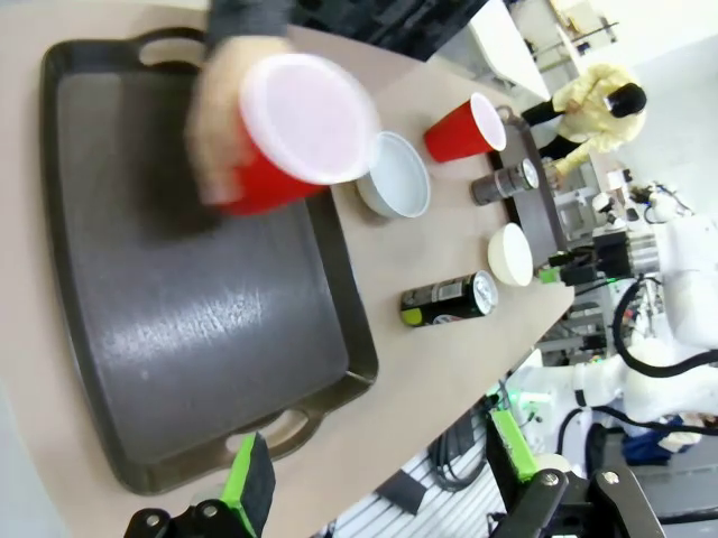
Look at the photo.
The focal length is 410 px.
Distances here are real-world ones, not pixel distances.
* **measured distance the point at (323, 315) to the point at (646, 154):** 3444 mm.
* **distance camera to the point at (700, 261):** 458 mm.
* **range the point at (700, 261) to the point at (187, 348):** 698 mm.
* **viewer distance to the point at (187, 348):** 338 mm.
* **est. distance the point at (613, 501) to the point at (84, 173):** 399 mm.
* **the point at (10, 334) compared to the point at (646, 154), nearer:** The point at (10, 334).
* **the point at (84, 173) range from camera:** 294 mm.
